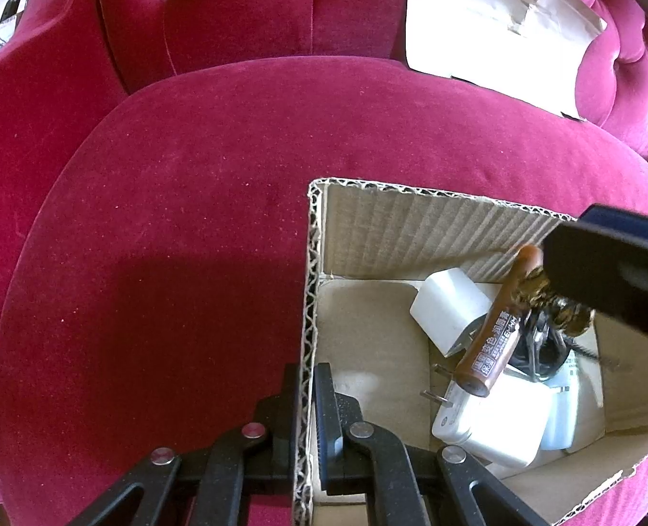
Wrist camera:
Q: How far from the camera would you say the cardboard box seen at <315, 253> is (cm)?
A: 11.6 centimetres
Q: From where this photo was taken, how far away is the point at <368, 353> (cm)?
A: 16.3 centimetres
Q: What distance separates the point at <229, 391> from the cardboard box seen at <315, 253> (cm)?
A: 10.8 centimetres
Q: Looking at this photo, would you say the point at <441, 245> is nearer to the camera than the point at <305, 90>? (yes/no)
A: Yes
